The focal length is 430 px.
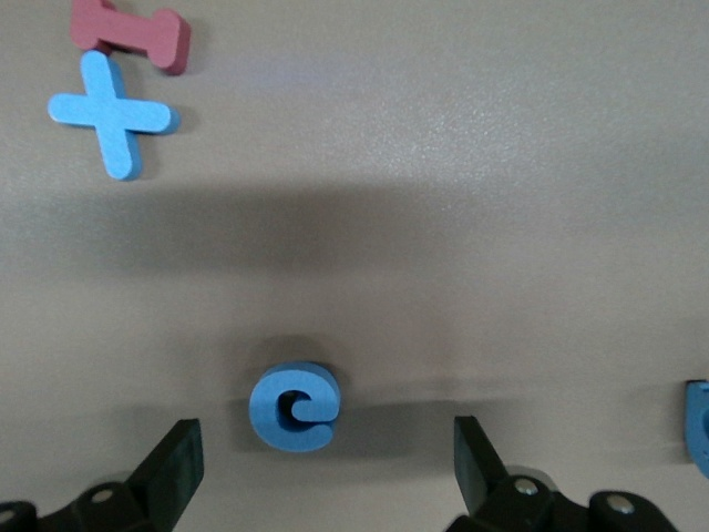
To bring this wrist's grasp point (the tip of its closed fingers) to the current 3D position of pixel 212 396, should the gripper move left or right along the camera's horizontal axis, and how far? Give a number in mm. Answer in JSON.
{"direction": "left", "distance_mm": 43}

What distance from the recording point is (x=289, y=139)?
140mm

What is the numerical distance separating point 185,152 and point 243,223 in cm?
3.0

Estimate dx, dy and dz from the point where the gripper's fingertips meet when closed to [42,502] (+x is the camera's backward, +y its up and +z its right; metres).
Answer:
(-0.002, -0.032, -0.112)

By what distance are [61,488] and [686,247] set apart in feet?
0.81

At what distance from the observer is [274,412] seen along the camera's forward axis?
0.15 metres

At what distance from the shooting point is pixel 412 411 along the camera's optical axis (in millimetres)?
158

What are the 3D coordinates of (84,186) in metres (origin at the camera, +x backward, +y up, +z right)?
(-0.143, 0.027, -0.092)

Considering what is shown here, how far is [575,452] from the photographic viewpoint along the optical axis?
6.32 inches

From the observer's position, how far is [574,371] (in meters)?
0.15

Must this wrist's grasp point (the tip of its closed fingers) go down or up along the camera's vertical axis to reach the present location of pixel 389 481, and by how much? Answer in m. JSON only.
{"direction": "down", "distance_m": 0.022}

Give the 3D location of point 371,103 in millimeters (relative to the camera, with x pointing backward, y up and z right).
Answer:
(-138, 53, 5)

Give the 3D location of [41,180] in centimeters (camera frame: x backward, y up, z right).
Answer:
(-14.3, 3.0, -10.6)

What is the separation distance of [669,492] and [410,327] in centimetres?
12.1

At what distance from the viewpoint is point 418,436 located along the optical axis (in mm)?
160

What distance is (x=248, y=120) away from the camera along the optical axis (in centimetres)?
13.9

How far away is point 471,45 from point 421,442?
0.455 ft

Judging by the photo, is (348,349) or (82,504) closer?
(82,504)

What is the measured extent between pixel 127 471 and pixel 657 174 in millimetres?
219

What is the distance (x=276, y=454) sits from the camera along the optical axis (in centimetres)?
16.2

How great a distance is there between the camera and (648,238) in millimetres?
145

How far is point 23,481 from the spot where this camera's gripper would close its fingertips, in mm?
120

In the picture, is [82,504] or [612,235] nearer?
[82,504]

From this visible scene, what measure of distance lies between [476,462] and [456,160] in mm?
92
